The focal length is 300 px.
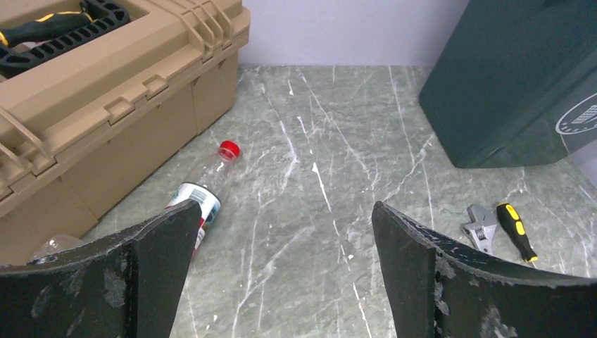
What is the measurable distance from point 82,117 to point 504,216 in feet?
2.06

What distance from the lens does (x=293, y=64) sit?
69.3 centimetres

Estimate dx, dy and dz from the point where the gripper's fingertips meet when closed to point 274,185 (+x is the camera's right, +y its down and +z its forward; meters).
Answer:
(-0.033, 0.007, 0.353)

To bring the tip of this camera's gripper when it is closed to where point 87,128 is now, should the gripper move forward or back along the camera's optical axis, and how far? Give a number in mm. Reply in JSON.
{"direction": "forward", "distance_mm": 136}

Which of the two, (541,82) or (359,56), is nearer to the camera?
(541,82)

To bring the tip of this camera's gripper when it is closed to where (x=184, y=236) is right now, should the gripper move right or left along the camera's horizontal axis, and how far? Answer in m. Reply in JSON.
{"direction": "left", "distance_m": 0.042}

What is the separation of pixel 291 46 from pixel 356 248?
444mm

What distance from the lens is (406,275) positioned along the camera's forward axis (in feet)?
0.34

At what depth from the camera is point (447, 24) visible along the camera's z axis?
69.3 cm

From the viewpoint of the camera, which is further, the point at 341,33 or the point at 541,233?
the point at 341,33

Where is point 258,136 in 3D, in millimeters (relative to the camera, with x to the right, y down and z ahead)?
(-72, -62, 555)

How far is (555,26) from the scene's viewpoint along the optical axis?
1.271ft

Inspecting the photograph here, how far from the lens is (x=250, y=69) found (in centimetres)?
65.9

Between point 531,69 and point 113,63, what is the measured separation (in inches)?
20.92

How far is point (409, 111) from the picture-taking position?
0.67m

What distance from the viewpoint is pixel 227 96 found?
1.758 feet

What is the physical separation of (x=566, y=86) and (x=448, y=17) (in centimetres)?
36.3

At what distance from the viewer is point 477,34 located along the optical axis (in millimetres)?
509

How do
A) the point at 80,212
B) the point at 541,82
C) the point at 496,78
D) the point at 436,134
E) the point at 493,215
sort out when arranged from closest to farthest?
1. the point at 80,212
2. the point at 541,82
3. the point at 496,78
4. the point at 493,215
5. the point at 436,134

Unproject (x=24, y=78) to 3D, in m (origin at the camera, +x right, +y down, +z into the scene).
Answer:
(-0.239, -0.081, 0.264)

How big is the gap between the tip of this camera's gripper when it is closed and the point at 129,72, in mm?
272

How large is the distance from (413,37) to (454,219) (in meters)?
0.44

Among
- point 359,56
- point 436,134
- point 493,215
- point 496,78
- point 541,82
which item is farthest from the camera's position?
point 359,56

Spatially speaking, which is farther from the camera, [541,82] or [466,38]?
[466,38]

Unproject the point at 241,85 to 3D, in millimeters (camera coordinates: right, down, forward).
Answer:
(-116, -176, 625)

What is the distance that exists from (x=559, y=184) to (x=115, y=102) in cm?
79.9

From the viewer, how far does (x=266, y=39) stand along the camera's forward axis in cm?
63.2
